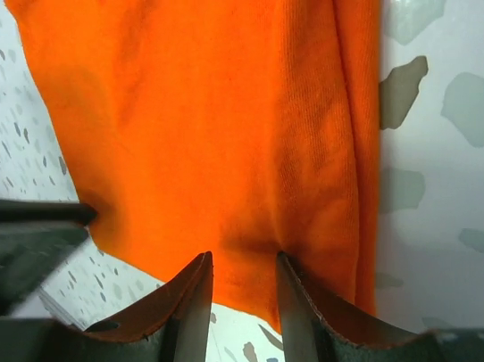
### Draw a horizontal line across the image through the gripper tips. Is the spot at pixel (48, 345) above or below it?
below

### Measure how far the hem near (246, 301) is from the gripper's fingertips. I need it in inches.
1 inch

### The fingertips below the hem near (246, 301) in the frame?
no

